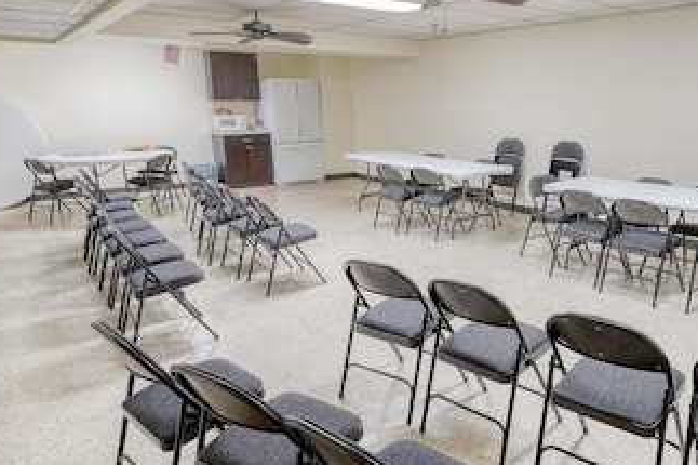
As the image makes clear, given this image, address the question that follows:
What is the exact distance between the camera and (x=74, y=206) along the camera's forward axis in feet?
29.4

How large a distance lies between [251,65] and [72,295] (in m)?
6.28

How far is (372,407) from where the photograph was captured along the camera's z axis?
291 centimetres

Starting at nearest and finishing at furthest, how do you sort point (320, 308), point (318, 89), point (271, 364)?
point (271, 364) → point (320, 308) → point (318, 89)

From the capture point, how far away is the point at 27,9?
17.5 ft

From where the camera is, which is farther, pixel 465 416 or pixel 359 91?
pixel 359 91

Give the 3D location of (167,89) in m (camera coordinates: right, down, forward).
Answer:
(-2.83, -2.33, 9.93)

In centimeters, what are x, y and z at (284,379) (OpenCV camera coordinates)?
(-33, 84, 329)

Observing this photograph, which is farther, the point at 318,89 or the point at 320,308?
the point at 318,89

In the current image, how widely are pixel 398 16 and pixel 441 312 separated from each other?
4.66m

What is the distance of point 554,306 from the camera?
13.4 feet

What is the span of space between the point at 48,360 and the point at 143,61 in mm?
6984

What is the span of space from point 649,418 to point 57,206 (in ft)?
27.8

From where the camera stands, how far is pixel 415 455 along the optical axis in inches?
68.6

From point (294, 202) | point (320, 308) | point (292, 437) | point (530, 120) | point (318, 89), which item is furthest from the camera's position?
point (318, 89)

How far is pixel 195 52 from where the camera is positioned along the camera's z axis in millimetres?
10034

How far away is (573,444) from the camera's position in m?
2.40

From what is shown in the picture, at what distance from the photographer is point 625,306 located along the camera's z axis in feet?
13.1

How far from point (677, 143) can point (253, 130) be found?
7036 mm

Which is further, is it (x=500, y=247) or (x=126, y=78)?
(x=126, y=78)

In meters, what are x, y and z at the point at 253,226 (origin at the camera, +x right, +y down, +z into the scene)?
(-0.76, -0.05, 5.05)

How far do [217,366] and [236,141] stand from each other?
26.4ft

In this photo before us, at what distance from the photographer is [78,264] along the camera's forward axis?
598cm
